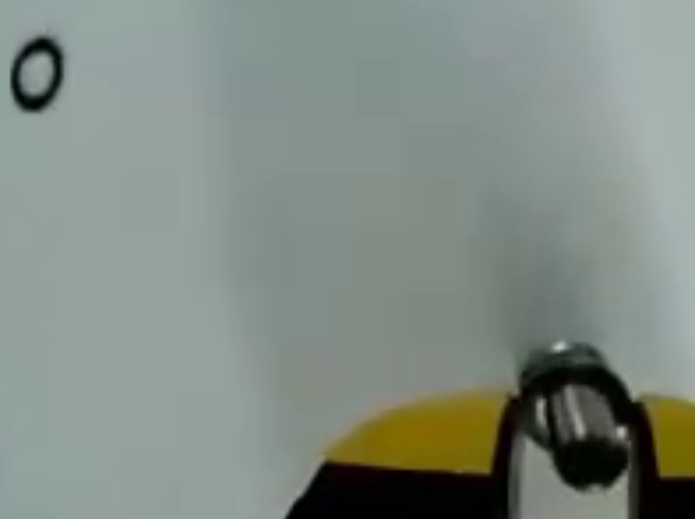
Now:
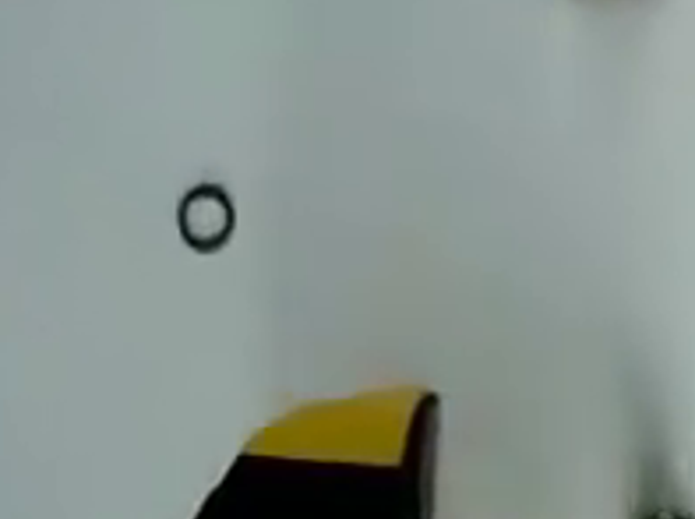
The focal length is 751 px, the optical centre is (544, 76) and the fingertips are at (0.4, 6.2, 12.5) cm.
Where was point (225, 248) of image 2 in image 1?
[56, 104]
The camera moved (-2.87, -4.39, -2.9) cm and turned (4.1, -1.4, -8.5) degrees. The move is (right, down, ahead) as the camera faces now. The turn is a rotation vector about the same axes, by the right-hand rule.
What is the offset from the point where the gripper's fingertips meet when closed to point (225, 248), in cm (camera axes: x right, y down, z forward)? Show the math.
Same point in image 1: (56, 104)
Lens distortion: too large to triangulate
Estimated depth ~ 18.5 cm
Right of the camera ~ -8.6 cm
Down from the camera ~ 4.6 cm
Offset = (right, down, depth) - fingertips = (-8.6, 4.6, 18.5) - (0.4, 6.2, 12.5) = (-9.0, -1.6, 6.0) cm
Between the fingers? no
